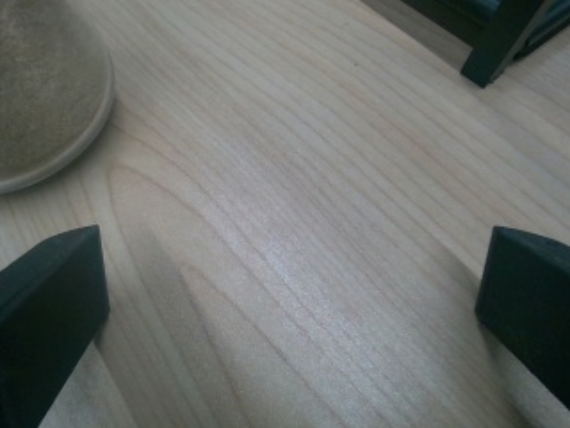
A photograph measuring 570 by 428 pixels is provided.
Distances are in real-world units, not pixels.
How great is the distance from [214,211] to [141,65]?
0.272 ft

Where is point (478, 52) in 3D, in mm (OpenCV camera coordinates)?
(79, -66, 164)

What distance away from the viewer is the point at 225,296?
0.126m

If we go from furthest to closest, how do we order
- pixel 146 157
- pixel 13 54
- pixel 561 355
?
pixel 146 157 > pixel 13 54 > pixel 561 355

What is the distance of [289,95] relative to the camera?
0.167 metres

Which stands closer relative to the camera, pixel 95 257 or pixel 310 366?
pixel 95 257

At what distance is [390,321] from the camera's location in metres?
0.126

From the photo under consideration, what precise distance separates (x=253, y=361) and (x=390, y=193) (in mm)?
78

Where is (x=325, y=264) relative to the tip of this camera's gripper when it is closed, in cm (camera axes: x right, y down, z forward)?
(1.3, 1.1, 2.1)

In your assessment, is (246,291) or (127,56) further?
(127,56)

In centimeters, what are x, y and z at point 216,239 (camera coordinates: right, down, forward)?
(-2.4, 0.9, 13.5)

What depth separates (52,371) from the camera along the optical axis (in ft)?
0.225

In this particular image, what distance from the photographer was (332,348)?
0.399ft

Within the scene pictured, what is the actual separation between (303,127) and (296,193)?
1.23 inches

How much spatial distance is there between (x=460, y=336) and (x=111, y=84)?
15.1 centimetres

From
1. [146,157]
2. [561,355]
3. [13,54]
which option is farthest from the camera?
[146,157]

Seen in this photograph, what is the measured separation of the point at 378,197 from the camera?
147mm

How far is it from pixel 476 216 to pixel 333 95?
7.4 cm

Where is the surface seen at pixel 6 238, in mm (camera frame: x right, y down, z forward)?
(-99, 9, 130)

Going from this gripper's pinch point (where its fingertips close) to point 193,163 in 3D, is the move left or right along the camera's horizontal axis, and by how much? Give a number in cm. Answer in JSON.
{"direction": "left", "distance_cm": 3.6}

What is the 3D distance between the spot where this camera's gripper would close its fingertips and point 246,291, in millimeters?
28

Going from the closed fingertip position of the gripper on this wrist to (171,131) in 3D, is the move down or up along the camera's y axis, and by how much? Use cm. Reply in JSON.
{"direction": "up", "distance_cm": 4.0}

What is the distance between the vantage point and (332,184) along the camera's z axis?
14.8cm

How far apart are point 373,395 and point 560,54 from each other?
0.175m

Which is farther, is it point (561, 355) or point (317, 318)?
point (317, 318)

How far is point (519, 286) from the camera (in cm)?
8.6

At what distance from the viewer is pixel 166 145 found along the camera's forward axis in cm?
15.2
